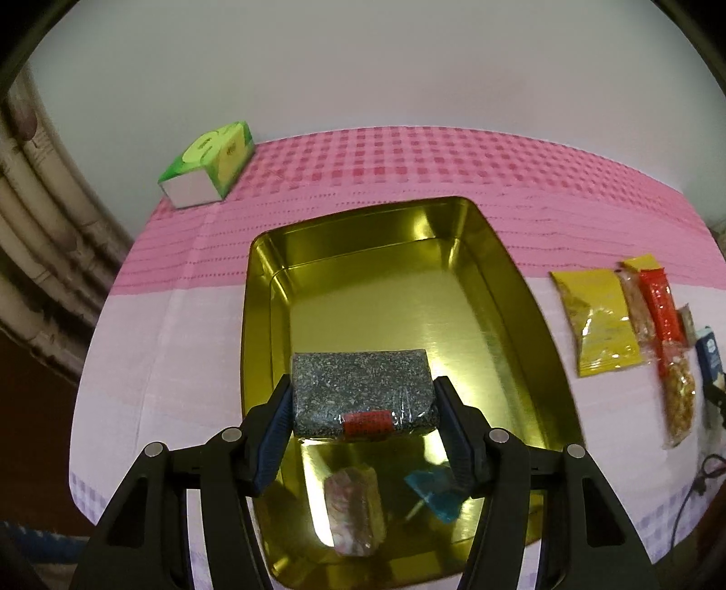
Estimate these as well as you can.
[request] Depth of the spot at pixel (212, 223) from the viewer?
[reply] 295 mm
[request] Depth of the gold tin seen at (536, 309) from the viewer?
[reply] 144 mm
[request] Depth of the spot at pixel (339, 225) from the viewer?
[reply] 208 mm
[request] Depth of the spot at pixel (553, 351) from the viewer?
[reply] 131 mm
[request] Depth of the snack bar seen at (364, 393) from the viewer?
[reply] 105 mm
